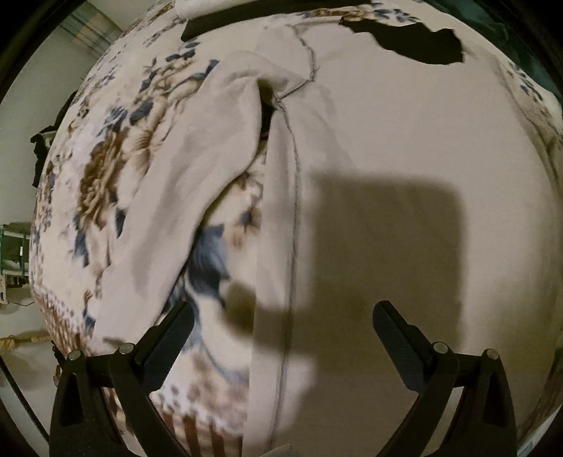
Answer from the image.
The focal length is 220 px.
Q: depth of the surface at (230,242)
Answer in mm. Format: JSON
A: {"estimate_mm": 145}
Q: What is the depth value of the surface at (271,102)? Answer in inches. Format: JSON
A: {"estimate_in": 6.1}
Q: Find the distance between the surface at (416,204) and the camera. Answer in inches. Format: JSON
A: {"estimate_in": 4.8}
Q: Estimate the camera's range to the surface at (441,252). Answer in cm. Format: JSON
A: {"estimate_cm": 11.5}
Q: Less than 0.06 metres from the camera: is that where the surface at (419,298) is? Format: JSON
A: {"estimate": false}
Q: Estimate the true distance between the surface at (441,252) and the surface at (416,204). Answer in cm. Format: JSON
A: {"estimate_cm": 3.6}
